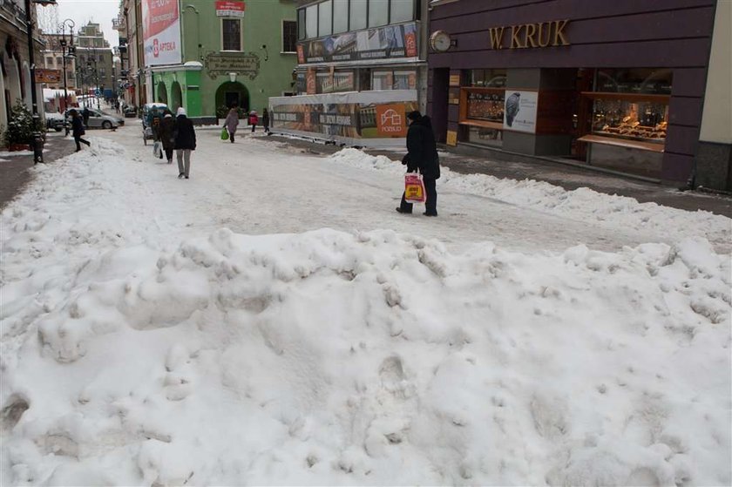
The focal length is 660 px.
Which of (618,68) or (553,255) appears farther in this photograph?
(618,68)

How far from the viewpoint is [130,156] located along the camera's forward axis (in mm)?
21797

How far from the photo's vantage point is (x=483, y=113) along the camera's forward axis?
23.2 m

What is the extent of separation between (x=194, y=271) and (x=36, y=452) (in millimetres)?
1871

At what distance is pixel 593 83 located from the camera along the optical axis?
60.1ft

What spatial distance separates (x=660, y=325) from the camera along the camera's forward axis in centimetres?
507

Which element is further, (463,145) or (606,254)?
(463,145)

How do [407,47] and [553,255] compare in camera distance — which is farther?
[407,47]

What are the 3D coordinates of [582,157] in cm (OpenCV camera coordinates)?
(636, -253, 1938)

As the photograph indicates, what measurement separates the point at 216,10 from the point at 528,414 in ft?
162

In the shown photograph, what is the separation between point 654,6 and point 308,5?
1017 inches

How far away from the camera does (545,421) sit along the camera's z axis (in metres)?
4.26

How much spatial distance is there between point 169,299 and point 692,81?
12851mm

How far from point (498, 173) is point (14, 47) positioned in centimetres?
2187

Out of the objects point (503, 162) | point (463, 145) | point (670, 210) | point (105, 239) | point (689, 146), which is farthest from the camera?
point (463, 145)

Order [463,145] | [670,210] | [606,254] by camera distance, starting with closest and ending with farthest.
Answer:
[606,254]
[670,210]
[463,145]

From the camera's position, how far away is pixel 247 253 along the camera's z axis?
5.70 metres

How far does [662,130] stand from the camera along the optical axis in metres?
15.6

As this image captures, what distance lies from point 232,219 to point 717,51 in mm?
10372

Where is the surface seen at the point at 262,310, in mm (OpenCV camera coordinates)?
(-834, 542, 5332)

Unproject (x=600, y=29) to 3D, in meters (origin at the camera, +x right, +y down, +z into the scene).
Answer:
(5.98, -5.46, 16.81)

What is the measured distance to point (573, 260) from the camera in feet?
19.9

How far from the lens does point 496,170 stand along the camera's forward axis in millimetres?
18094
